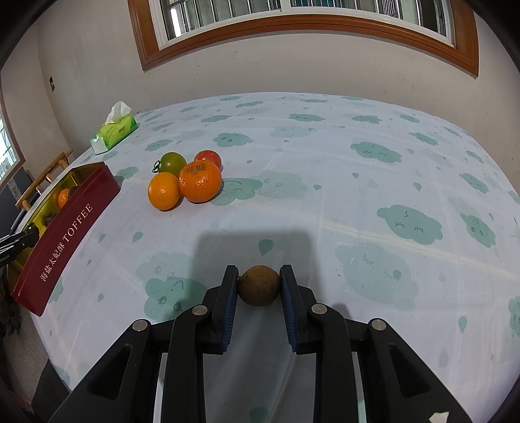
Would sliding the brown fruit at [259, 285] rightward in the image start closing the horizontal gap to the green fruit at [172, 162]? No
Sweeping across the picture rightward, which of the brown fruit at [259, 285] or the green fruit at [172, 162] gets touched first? The green fruit
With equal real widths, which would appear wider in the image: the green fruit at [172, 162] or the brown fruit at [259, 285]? The brown fruit
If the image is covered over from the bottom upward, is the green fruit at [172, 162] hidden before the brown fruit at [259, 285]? No
